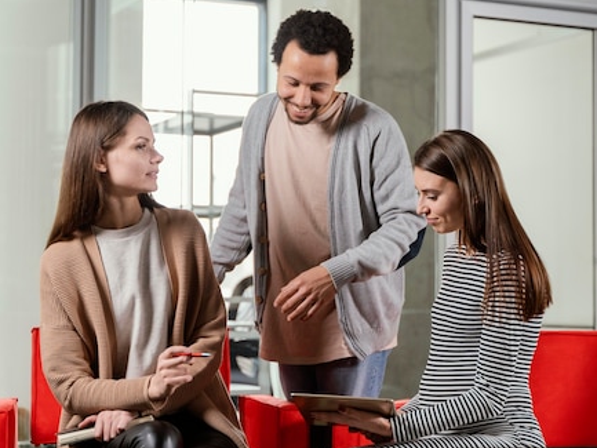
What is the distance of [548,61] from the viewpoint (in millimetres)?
5198

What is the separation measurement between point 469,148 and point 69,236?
3.19ft

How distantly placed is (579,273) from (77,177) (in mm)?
2965

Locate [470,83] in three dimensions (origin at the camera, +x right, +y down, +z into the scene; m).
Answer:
(0.72, -0.59, 5.02)

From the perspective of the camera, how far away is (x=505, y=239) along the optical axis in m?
2.56

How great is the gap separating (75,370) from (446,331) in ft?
2.79

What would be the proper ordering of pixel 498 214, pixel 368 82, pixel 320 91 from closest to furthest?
1. pixel 498 214
2. pixel 320 91
3. pixel 368 82

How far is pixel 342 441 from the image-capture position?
319 centimetres

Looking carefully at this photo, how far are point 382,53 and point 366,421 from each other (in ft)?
8.16

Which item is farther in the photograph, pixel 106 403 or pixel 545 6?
pixel 545 6

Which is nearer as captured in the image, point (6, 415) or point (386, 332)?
point (6, 415)

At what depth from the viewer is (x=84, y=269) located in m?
2.83

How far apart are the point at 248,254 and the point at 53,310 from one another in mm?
1049

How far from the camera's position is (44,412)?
3.27 m

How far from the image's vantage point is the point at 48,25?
14.6 feet

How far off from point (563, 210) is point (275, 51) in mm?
1926

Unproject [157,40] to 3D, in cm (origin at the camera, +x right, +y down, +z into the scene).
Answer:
(-50, -65, 429)

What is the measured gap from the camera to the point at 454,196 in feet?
8.80

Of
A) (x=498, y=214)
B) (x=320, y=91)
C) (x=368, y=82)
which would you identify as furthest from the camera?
(x=368, y=82)

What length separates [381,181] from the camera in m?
3.62

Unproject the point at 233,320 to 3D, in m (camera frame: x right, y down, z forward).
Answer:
(-0.25, 0.37, 4.67)

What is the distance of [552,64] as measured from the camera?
5.21 meters

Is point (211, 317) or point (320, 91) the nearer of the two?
point (211, 317)
